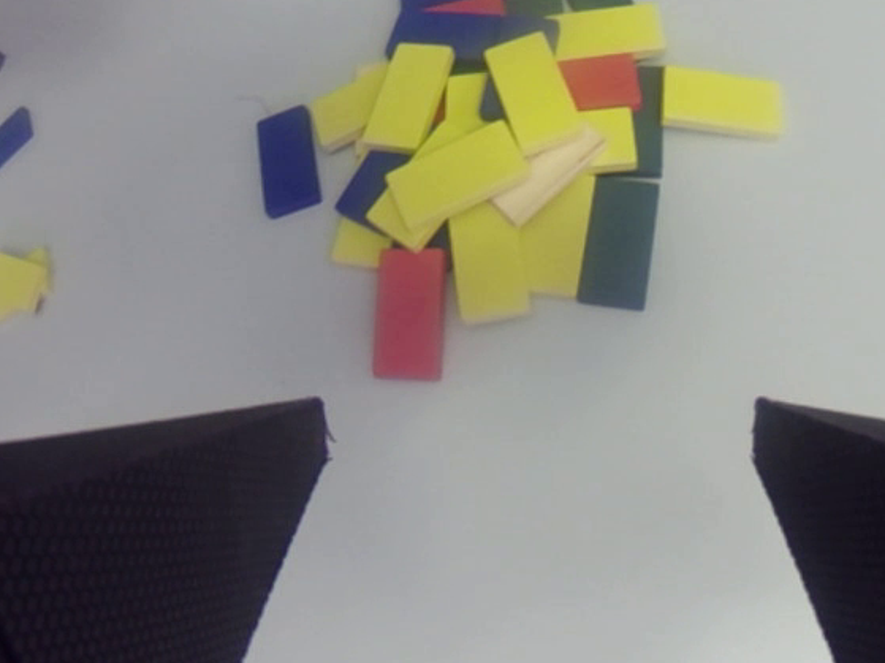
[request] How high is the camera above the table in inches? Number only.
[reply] 8.7
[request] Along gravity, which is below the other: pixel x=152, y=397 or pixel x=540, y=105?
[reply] pixel x=152, y=397
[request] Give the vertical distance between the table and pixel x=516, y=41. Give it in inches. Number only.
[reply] 0.9
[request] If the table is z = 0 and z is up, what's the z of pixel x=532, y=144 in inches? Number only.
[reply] 0.9
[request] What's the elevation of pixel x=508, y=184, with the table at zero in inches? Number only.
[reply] 0.8
